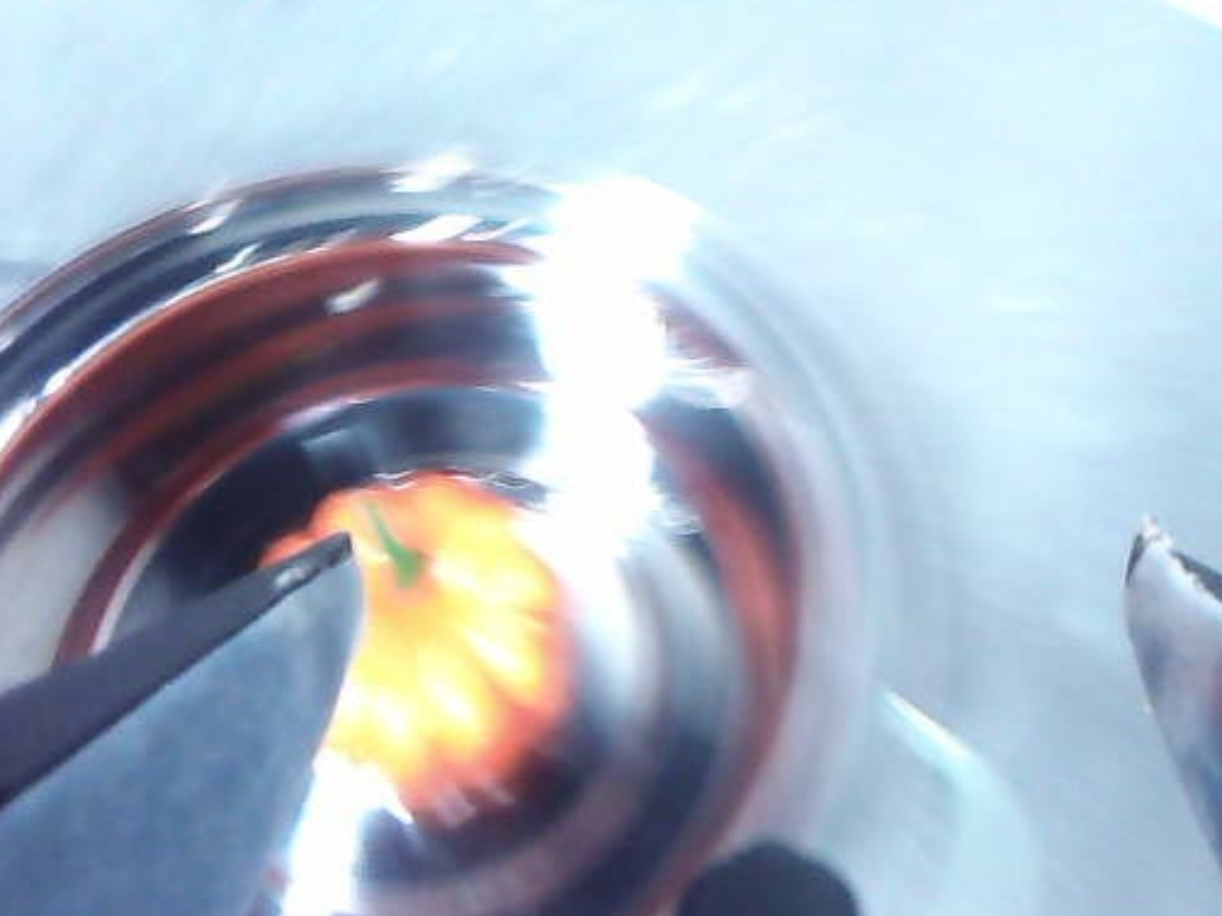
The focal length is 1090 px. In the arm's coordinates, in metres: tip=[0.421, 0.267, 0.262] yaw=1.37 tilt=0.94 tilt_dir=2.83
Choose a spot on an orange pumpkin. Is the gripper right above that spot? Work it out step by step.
Orange pumpkin: at (448, 625)
Where the gripper would land: (621, 829)
Offset right in the image ≈ -0.050 m
Offset up in the image ≈ 0.038 m
Image right, in the arm's axes = (cos(yaw), sin(yaw)) = (cos(1.37), sin(1.37)) = (0.199, 0.980)
Image up, in the arm's axes = (-sin(yaw), cos(yaw)) = (-0.980, 0.199)
Move = offset right × image right + offset up × image up = -0.050 × (0.199, 0.980) + 0.038 × (-0.980, 0.199) = (-0.047, -0.041) m
New position = tip + move = (0.421, 0.267) + (-0.047, -0.041) = (0.374, 0.226) m
Distance to move = √((-0.047)² + (-0.041)²) = 0.062 m
Lined up (within 0.02 m)? 0.062 ≥ 0.02, so no
